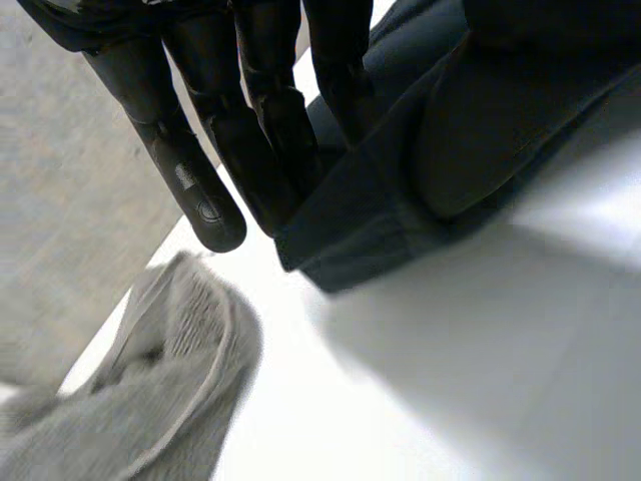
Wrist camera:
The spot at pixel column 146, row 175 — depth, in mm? about 549 mm
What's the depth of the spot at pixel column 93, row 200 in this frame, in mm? about 528 mm
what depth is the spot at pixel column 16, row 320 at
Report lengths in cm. about 52.3 cm
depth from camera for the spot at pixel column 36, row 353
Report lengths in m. about 0.544 m
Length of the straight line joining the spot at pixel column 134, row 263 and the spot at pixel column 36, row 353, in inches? about 7.1 in
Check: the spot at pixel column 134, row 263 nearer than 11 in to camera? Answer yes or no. no
